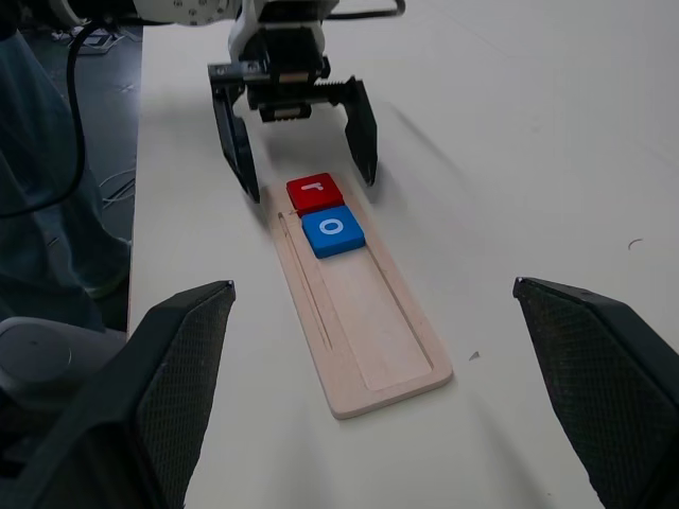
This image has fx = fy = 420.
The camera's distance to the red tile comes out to twenty-seven centimetres.
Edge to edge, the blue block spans three centimetres.
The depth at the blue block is twenty-five centimetres.
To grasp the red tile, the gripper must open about three centimetres.
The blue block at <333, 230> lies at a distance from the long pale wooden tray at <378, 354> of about eight centimetres.
